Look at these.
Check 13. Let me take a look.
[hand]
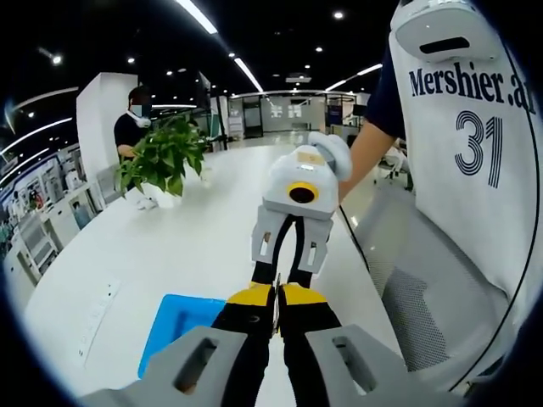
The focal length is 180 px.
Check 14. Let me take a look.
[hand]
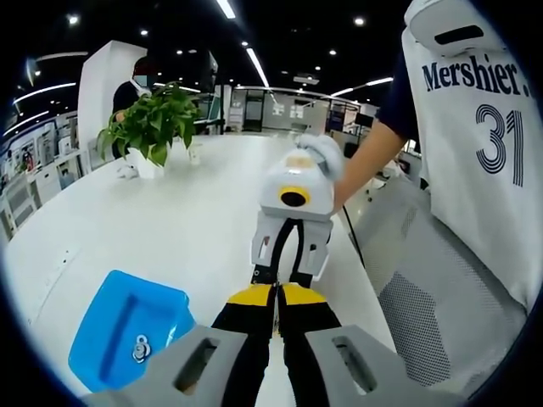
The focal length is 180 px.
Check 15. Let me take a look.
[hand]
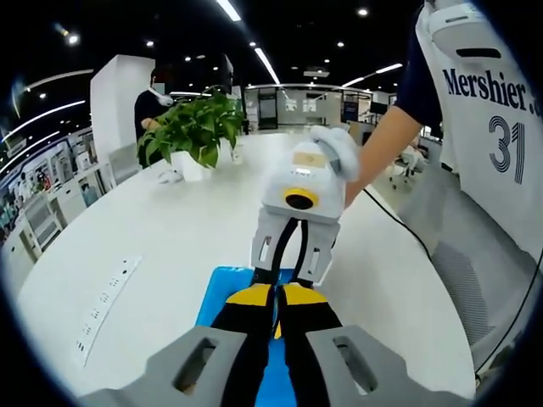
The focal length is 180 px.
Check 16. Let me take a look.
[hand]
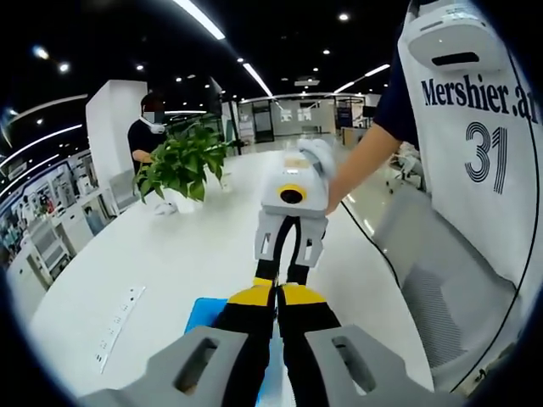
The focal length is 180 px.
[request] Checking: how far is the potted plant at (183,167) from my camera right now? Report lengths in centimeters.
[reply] 52 cm
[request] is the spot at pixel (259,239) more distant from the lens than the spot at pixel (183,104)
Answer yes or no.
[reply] No
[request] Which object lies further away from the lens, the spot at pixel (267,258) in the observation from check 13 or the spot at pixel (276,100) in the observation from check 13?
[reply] The spot at pixel (276,100) in the observation from check 13
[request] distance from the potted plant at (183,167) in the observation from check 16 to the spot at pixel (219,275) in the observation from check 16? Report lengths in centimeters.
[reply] 37 cm
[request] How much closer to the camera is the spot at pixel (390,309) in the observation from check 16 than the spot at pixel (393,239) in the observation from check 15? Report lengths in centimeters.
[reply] 7 cm
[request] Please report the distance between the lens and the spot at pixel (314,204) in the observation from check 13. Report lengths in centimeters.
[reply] 17 cm
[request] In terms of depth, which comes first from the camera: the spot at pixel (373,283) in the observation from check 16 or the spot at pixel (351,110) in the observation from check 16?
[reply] The spot at pixel (373,283) in the observation from check 16
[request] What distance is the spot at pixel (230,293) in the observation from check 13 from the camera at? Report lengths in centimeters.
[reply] 30 cm
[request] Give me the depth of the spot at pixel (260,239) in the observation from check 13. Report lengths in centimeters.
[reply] 19 cm
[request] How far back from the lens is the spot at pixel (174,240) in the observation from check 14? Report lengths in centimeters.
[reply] 29 cm
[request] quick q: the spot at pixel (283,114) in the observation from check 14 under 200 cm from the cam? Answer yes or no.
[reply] No
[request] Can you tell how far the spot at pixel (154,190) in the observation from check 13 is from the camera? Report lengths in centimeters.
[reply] 59 cm
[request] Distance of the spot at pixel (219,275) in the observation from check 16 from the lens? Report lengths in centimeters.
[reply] 37 cm
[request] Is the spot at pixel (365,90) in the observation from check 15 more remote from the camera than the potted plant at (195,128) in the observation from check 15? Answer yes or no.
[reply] Yes
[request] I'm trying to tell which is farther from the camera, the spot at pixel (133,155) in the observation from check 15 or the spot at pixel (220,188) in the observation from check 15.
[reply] The spot at pixel (133,155) in the observation from check 15
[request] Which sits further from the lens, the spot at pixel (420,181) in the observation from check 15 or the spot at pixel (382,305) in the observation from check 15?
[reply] The spot at pixel (420,181) in the observation from check 15
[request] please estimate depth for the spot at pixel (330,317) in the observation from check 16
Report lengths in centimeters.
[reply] 7 cm
